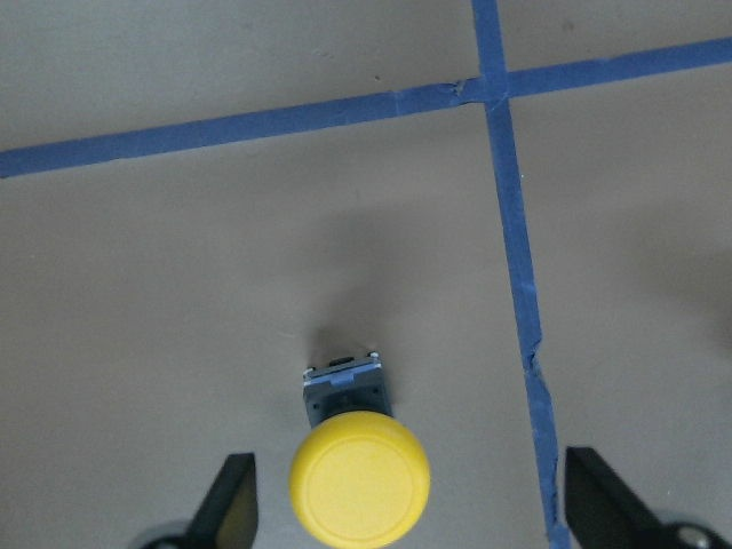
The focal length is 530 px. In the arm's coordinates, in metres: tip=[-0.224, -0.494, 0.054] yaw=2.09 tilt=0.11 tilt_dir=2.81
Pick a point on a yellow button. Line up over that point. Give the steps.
Yellow button: pixel (359, 475)
Going straight down, the gripper lands at: (407, 465)
Gap right in the image ≈ -0.015 m
Gap up in the image ≈ 0.005 m
Image right, in the arm's axes = (cos(yaw), sin(yaw)) = (cos(2.09), sin(2.09)) = (-0.496, 0.868)
Image up, in the arm's axes = (-sin(yaw), cos(yaw)) = (-0.868, -0.496)
Move = gap right × image right + gap up × image up = -0.015 × (-0.496, 0.868) + 0.005 × (-0.868, -0.496) = (0.003, -0.015) m
Goal = tip + move = (-0.224, -0.494) + (0.003, -0.015) = (-0.221, -0.509) m
Length of the move = √(0.003² + (-0.015)²) = 0.015 m
Lined up to begin with (within 0.02 m)? 0.015 < 0.02, so yes
